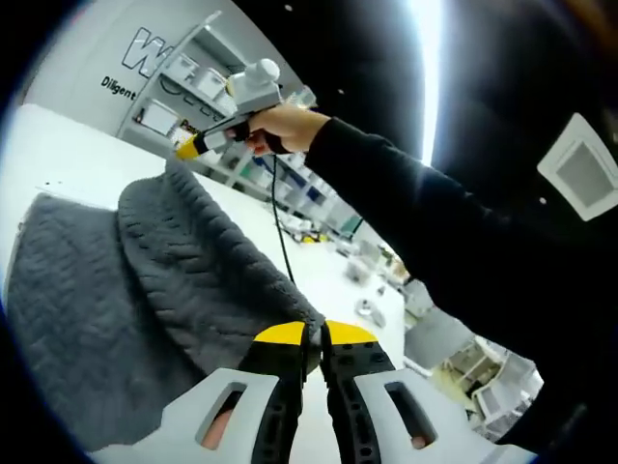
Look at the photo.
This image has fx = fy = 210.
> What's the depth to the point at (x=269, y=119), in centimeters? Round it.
26cm
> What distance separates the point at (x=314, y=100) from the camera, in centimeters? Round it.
253cm
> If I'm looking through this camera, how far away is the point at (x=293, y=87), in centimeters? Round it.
291cm
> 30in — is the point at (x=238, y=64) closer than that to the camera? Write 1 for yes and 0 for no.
0
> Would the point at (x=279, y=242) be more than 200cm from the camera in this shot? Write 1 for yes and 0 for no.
0
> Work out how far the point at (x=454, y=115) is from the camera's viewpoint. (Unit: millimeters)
1907mm
